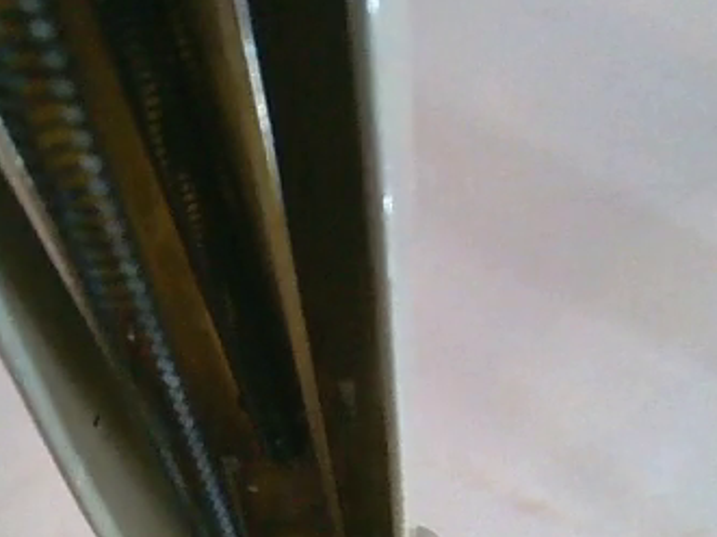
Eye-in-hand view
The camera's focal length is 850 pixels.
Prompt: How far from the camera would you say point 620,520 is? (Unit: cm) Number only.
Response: 30

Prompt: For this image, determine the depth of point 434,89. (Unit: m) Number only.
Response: 0.40

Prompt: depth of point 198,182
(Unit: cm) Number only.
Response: 6

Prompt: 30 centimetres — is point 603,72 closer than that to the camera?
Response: no

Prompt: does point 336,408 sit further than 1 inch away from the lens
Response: yes

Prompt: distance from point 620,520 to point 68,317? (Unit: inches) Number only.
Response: 11

